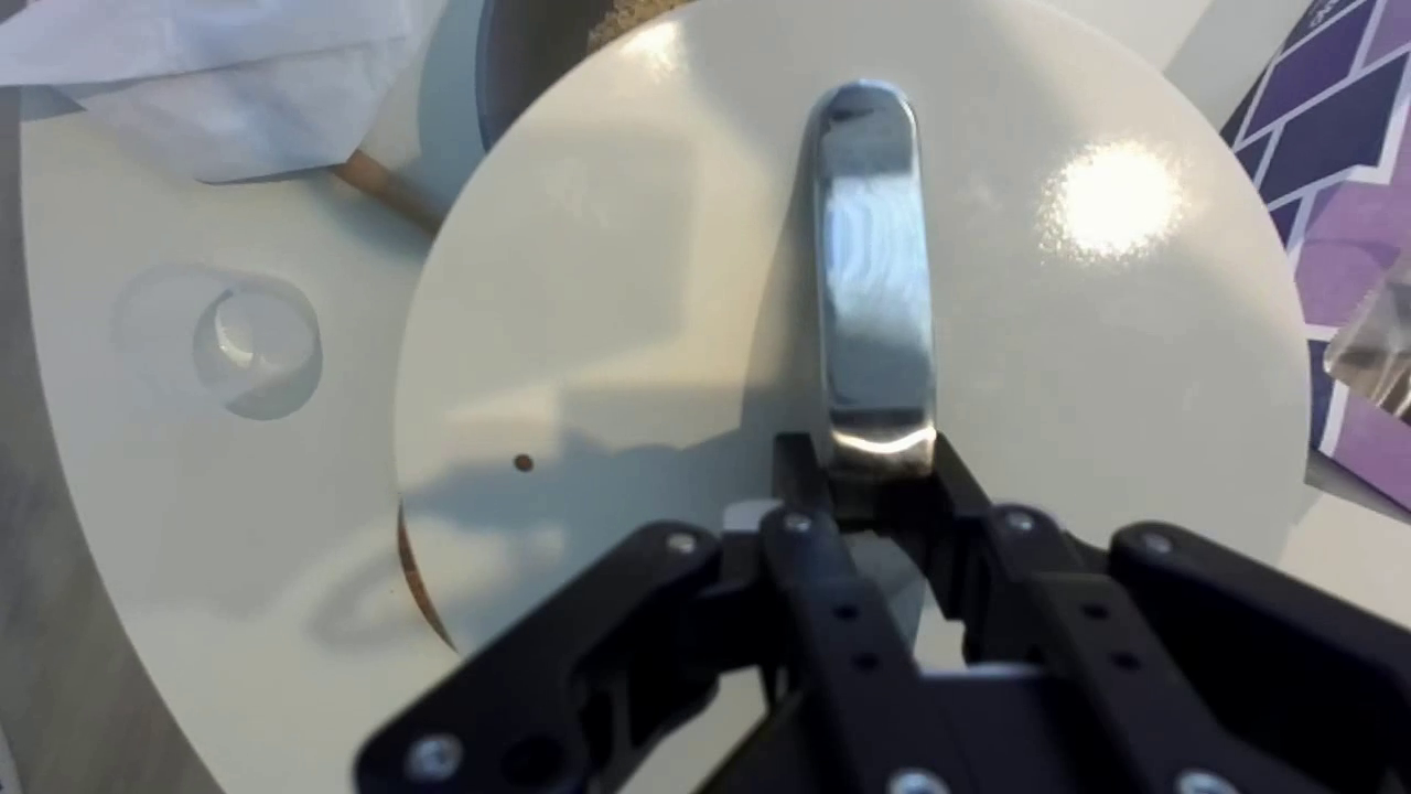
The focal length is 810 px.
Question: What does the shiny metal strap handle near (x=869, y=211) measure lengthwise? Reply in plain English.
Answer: close to 8.0 cm

